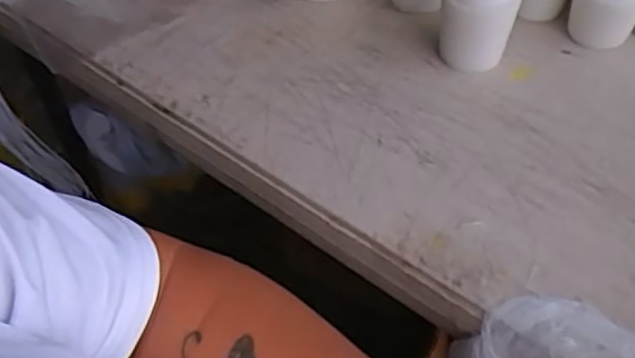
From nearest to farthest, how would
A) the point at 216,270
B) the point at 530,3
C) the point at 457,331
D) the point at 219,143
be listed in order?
the point at 216,270 < the point at 457,331 < the point at 219,143 < the point at 530,3

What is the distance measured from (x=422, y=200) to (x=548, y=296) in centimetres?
9.6

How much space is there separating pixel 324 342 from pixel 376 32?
0.284 meters

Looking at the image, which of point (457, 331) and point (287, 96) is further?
point (287, 96)

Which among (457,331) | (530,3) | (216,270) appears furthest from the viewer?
(530,3)

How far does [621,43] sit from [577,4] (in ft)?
0.171

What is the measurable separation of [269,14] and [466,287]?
0.945 ft

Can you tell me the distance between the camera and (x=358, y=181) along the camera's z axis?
0.446 meters

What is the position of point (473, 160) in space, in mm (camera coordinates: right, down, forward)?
(106, -13, 457)

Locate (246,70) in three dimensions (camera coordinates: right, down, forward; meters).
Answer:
(-0.053, -0.082, 0.519)

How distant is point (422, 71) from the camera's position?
1.696 feet

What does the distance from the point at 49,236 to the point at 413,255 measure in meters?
0.207

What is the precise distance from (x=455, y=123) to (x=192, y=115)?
18.8cm

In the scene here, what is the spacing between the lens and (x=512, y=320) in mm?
383

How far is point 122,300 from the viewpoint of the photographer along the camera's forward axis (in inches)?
13.17

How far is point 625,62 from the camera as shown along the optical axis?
1.717 ft

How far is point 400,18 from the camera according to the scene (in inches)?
22.00

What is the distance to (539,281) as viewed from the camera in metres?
0.396

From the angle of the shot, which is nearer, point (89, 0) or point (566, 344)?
point (566, 344)

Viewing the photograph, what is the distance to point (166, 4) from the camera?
57.6 centimetres

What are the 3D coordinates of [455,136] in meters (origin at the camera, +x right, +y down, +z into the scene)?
(0.097, -0.030, 0.470)

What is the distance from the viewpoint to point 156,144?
0.902 m

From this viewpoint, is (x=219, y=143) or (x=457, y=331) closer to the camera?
(x=457, y=331)
